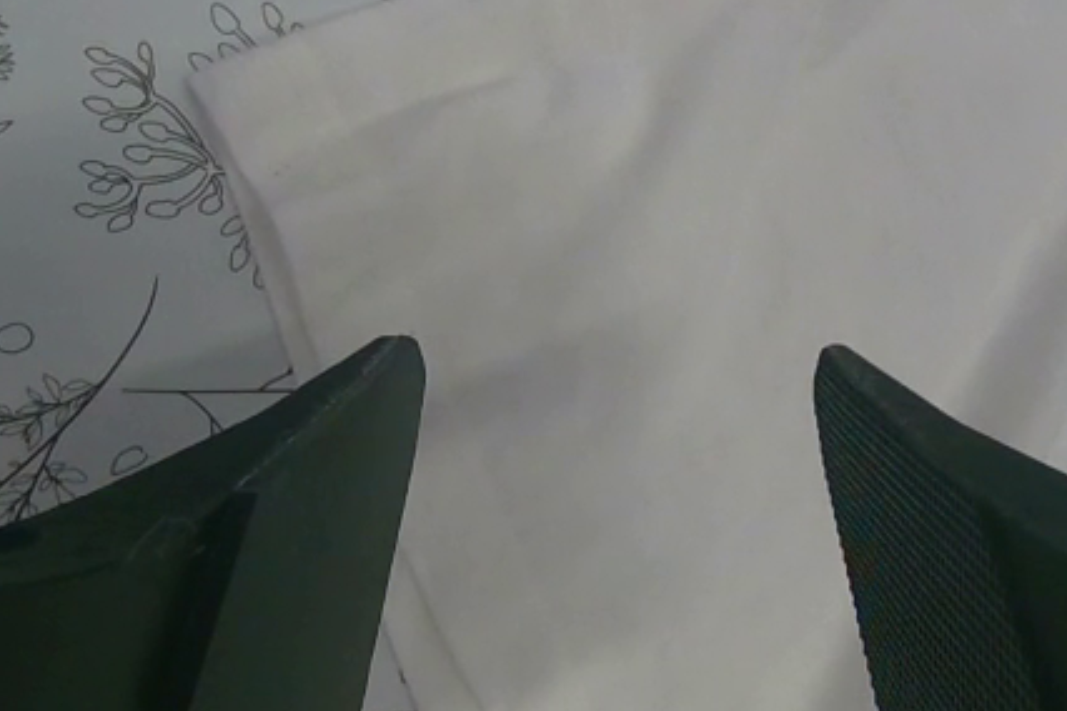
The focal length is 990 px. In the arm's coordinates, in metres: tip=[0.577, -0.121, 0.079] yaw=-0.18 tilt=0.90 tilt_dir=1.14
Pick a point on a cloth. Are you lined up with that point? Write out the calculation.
Cloth: pixel (887, 136)
Going straight down, the gripper lands at: (528, 326)
Gap right in the image: about 0.084 m
Gap up in the image: about 0.042 m
Image right, in the arm's axes = (cos(yaw), sin(yaw)) = (cos(-0.18), sin(-0.18)) = (0.984, -0.179)
Image up, in the arm's axes = (-sin(yaw), cos(yaw)) = (0.179, 0.984)
Move = gap right * image right + gap up * image up = 0.084 * (0.984, -0.179) + 0.042 * (0.179, 0.984) = (0.090, 0.026) m
Target = tip + move = (0.577, -0.121) + (0.090, 0.026) = (0.667, -0.095) m
Length of the move = sqrt(0.090^2 + 0.026^2) = 0.094 m
Lined up (within 0.02 m)? 0.094 >= 0.02, so no
